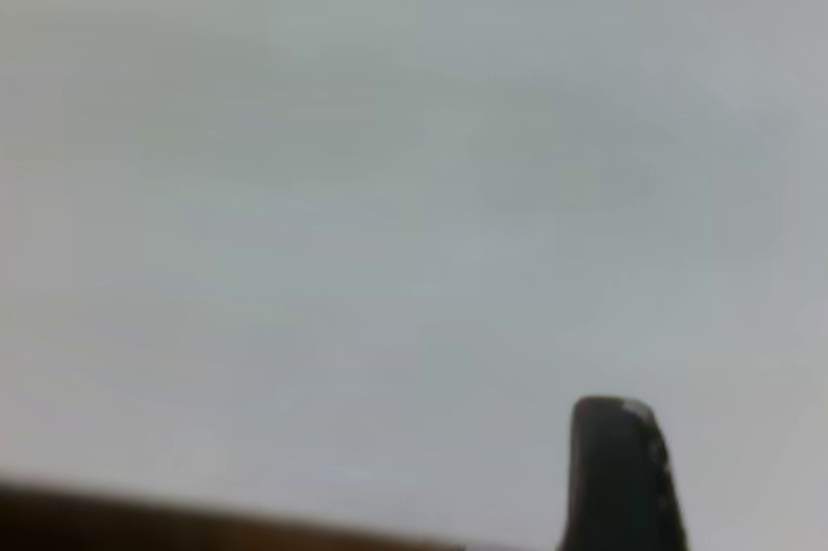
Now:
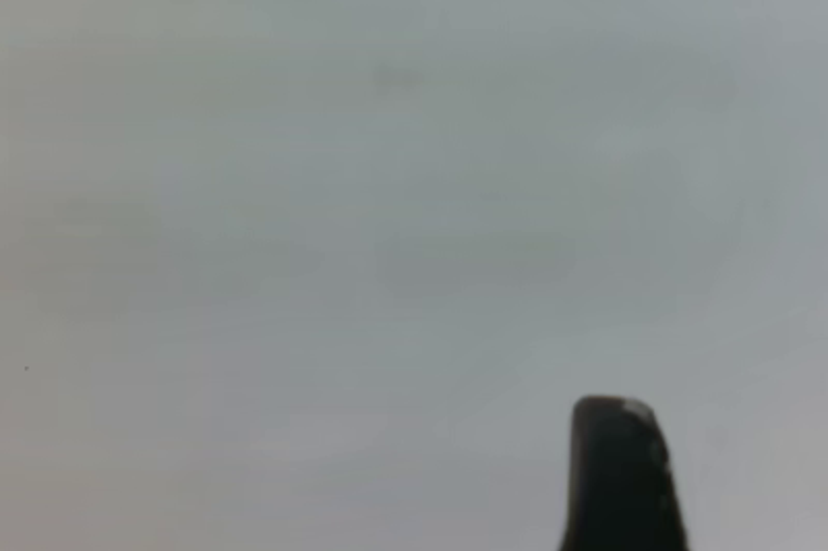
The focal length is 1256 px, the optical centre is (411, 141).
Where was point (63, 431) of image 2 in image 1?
[170, 258]
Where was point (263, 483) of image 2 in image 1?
[342, 341]
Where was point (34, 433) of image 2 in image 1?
[144, 254]
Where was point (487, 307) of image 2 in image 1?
[578, 223]
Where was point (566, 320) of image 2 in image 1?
[651, 250]
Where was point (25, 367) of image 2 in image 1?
[146, 193]
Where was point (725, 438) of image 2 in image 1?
[780, 389]
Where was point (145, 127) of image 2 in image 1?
out of view
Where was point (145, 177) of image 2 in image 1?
[281, 38]
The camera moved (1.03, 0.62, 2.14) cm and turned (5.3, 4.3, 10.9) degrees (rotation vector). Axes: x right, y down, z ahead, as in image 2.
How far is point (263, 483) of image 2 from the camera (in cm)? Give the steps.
In image 1: (342, 341)
Lens distortion: small
Corrected for the turn = (342, 341) rotated by (-5.3, -4.3, -10.9) degrees = (297, 482)
Disparity in x = 297 − 263 = 34 px
Pixels from centre = 297 − 411 = -114 px
Depth = (focal length × move right − pixels from centre × move ahead) ÷ disparity = (1256 × 1.03 − (-114) × 2.14) ÷ 34 = (1293.68 − (-243.96)) ÷ 34 = 1537.64 ÷ 34 = 45.2 cm
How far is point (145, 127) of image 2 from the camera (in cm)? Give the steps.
In image 1: out of view, so can't triangulate
Depth by eye ≈ 53.2 cm
